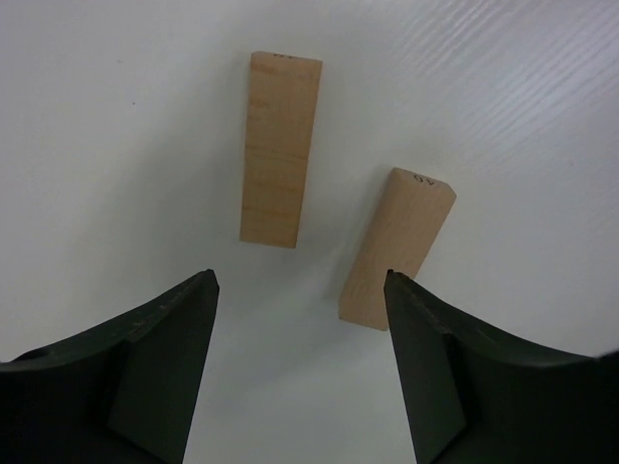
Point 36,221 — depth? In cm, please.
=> 18.4 centimeters
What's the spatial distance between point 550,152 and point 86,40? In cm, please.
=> 18.5 centimeters
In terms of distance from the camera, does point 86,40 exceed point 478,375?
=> Yes
